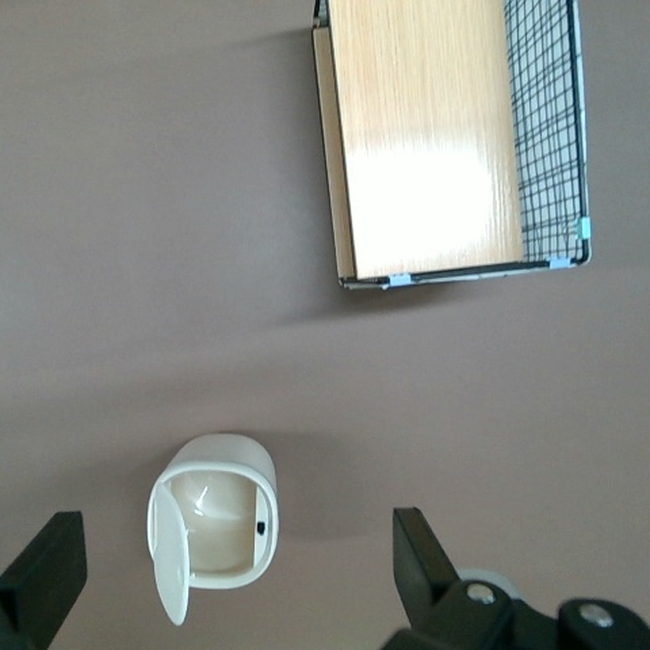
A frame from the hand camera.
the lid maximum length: 11.8 cm.
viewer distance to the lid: 52.6 cm.
